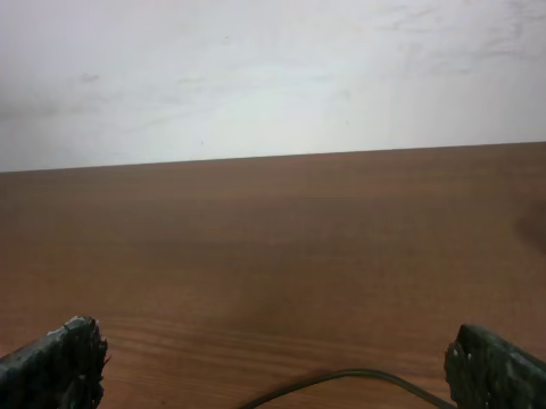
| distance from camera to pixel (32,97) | 71.8 centimeters. |
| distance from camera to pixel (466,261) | 34.6 centimeters. |
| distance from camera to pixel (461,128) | 55.5 centimeters. |
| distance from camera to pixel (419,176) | 50.5 centimeters. |
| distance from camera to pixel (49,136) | 76.1 centimeters. |
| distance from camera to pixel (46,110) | 72.9 centimeters. |
